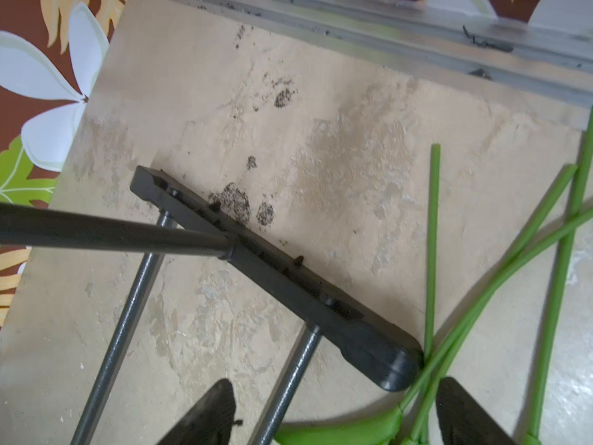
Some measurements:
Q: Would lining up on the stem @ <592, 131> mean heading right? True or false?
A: True
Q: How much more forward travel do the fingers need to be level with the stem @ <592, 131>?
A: 0.092 meters
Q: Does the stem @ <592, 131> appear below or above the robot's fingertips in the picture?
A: Above
